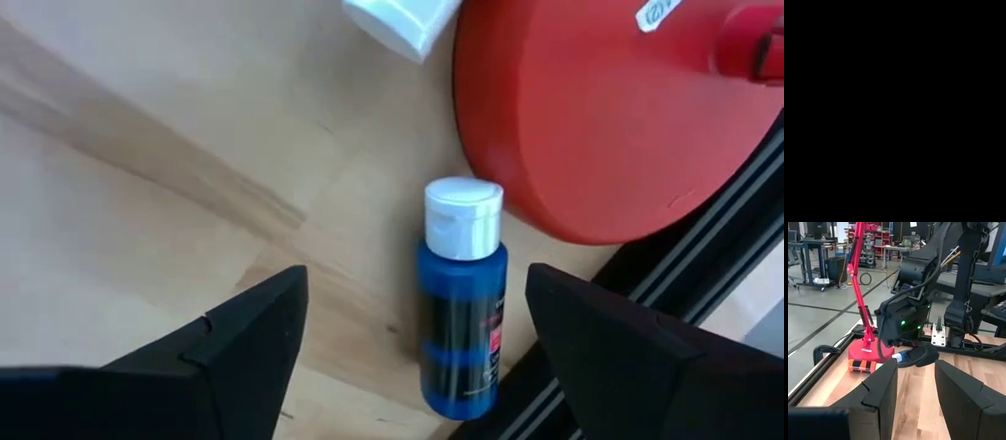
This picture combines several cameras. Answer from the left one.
The remaining forward travel before the fingers are even with the blue paint bottle @ (460, 319) is 3 centimetres.
As shown by the wrist cam, the gripper reaches the blue paint bottle @ (460, 319) in aim by moving down.
To line up with the blue paint bottle @ (460, 319), the gripper must shift right.
